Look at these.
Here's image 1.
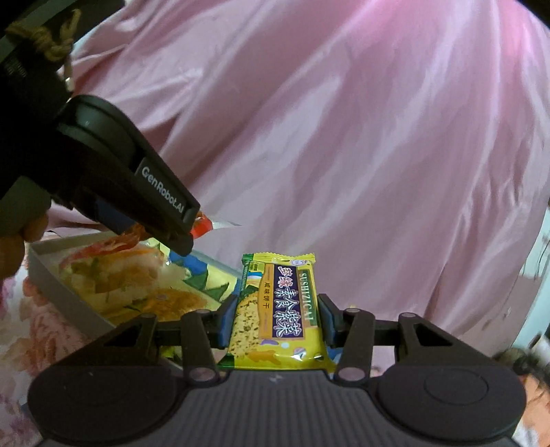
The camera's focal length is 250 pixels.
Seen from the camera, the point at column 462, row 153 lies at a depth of 363 mm.
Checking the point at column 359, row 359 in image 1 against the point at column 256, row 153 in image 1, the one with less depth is the point at column 359, row 359 in image 1.
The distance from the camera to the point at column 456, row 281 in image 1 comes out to 414 mm.
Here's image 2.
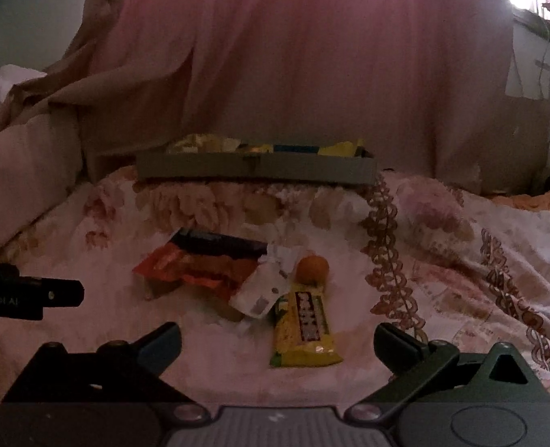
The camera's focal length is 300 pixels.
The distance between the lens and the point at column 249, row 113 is 627 mm.
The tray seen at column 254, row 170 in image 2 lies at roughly 394 mm from the camera.
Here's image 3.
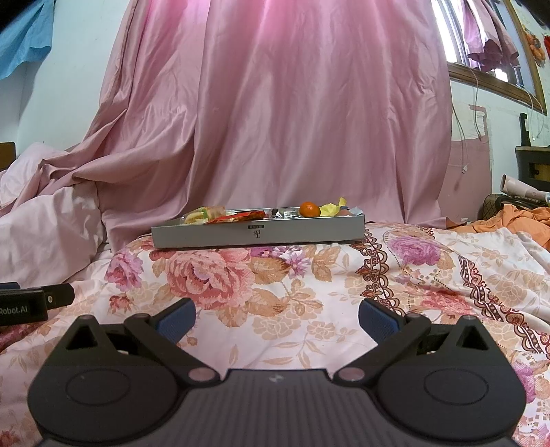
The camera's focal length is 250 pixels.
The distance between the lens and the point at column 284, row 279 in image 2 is 310 mm.
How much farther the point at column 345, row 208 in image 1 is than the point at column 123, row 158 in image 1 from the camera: 289 mm.
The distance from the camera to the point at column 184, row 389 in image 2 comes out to 192 mm.
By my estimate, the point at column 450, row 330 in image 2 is 242 mm from the camera.
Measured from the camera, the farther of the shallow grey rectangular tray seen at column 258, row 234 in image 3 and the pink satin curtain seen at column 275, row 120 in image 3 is the pink satin curtain.
